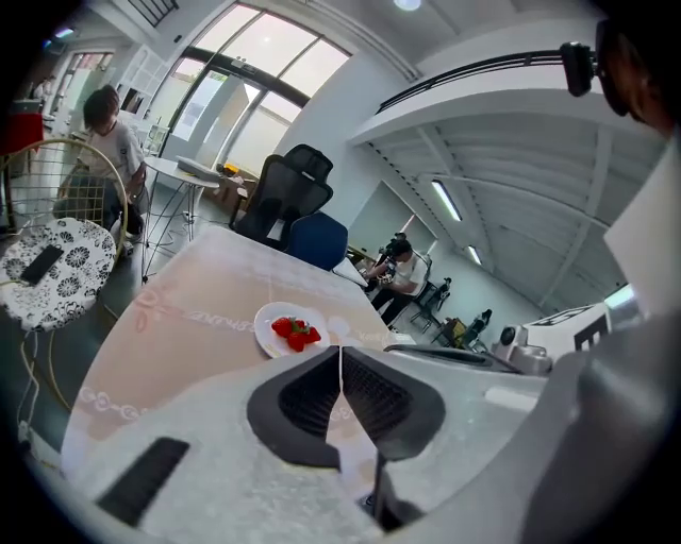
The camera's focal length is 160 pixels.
Of the plate seen at (271, 317) and pixel (243, 335), the camera is closer to pixel (243, 335).
The depth of pixel (287, 185) exceeds that of pixel (344, 302) by 42 centimetres.
The distance between the lens and pixel (409, 209) is 434 centimetres.
